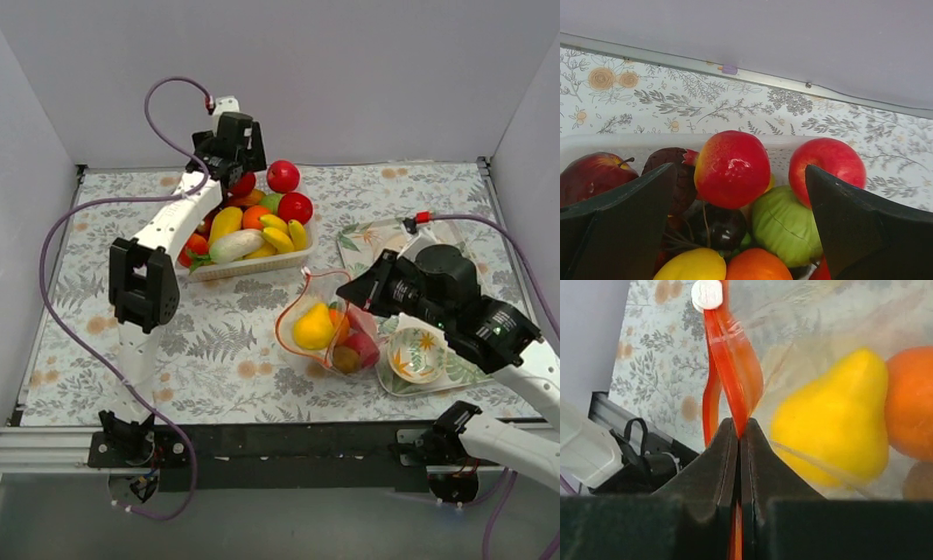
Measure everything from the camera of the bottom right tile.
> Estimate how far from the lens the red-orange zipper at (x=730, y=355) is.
0.138 metres
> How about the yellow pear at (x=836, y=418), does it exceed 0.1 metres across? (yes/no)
no
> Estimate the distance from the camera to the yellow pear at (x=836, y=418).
0.235 metres
